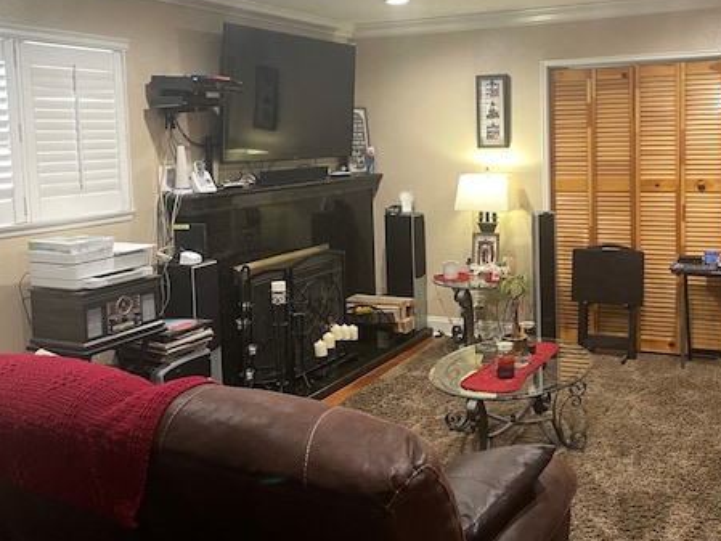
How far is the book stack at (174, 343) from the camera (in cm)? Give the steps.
Edge pixels: (144, 348), (212, 326)
Actual size ≈ 33.5 cm
Apparent size = √((212 − 144)² + (348 − 326)²) = 71 px
Focal length ≈ 730 px
Distance = focal length × actual size / apparent size = 730 × 33.5 / 71 = 344.4 cm
